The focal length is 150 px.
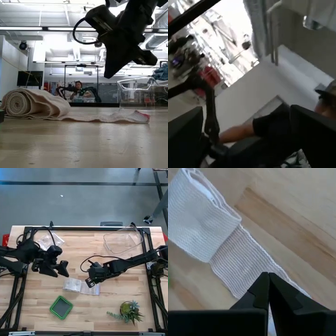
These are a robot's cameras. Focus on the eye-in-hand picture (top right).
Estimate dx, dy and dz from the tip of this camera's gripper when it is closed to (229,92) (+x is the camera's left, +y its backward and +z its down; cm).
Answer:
(48.8, -310.0, 16.5)

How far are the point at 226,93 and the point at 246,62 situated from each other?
39.02 inches

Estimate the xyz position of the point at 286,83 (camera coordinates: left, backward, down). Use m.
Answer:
(-0.674, -3.140, -0.014)

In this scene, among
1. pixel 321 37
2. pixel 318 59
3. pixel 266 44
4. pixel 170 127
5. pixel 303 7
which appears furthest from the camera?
pixel 266 44

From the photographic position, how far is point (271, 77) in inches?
127.78

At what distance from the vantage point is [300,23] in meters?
2.756

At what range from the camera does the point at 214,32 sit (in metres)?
3.882

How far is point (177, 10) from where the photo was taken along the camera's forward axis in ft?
10.805

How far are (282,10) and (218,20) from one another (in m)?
1.815

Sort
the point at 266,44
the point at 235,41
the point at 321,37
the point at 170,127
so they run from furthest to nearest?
the point at 235,41 → the point at 266,44 → the point at 321,37 → the point at 170,127

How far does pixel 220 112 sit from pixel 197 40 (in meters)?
2.050

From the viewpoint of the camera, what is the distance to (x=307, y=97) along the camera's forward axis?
2.977 m

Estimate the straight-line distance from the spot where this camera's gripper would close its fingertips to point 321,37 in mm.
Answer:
2856

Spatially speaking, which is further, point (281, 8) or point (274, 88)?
point (274, 88)

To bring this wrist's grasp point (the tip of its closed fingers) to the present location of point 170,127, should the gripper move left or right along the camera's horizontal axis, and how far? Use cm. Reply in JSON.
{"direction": "left", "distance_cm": 3.3}

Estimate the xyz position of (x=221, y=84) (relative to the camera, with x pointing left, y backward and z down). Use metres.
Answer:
(0.735, -3.551, 0.016)

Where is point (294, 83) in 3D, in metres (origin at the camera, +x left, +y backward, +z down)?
(-0.823, -3.119, -0.013)

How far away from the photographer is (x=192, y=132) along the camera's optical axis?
7.9cm

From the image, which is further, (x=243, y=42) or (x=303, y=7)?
(x=243, y=42)

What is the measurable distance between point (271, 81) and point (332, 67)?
43.16 inches

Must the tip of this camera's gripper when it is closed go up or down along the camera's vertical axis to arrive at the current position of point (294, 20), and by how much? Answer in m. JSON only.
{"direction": "up", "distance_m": 1.162}

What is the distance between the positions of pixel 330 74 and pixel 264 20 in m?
1.600

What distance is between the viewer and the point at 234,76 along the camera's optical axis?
3.611 meters

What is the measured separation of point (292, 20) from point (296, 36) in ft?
1.080

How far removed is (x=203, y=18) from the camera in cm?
391.8

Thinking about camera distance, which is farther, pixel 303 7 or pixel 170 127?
pixel 303 7

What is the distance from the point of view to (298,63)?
129.21 inches
